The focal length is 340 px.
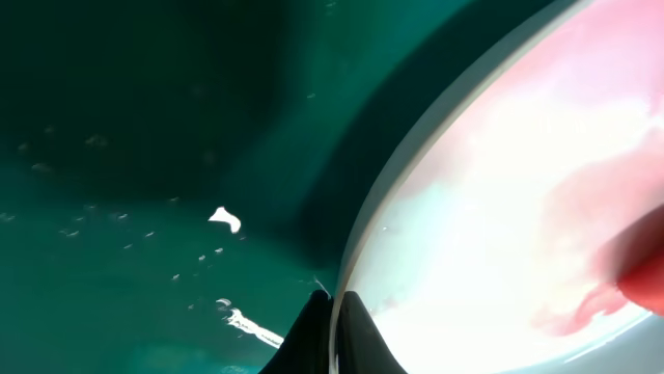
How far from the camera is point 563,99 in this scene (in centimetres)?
9.2

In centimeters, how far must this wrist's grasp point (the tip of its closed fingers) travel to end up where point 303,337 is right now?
2.9

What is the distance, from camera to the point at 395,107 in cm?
8.4

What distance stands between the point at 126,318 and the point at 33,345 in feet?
0.092

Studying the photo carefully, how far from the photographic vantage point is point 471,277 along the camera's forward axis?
117 millimetres

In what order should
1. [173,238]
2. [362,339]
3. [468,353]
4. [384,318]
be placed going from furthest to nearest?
[468,353]
[384,318]
[173,238]
[362,339]

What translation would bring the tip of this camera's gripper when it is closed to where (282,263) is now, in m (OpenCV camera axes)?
(-0.015, -0.011, 0.009)

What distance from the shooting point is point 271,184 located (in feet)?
0.291

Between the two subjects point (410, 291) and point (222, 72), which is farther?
point (410, 291)

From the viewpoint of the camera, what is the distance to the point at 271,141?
8.3 centimetres

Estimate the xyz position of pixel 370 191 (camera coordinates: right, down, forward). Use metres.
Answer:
(0.010, 0.001, 0.094)

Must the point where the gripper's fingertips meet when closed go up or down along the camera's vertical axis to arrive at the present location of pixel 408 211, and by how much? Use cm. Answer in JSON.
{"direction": "up", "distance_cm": 2.7}

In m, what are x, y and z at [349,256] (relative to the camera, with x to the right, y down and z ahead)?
(0.004, 0.020, 0.099)

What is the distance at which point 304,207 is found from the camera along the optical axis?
0.095m

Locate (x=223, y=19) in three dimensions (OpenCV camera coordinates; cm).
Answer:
(-2.2, -3.4, 6.7)

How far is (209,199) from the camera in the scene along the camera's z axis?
8.8 cm

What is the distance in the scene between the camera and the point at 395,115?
0.279 ft

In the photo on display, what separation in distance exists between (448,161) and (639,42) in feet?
0.190

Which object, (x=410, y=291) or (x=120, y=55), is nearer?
(x=120, y=55)

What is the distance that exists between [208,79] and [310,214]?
44 millimetres

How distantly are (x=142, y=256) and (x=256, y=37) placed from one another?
0.066 meters

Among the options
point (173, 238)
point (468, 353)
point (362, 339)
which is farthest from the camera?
point (468, 353)

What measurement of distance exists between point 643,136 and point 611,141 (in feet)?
0.036

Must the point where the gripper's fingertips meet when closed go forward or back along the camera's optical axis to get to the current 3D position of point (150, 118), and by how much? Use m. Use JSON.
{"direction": "back", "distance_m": 0.021}

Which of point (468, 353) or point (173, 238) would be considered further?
point (468, 353)

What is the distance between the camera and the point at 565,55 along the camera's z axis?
8.5 centimetres

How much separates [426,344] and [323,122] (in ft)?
0.309
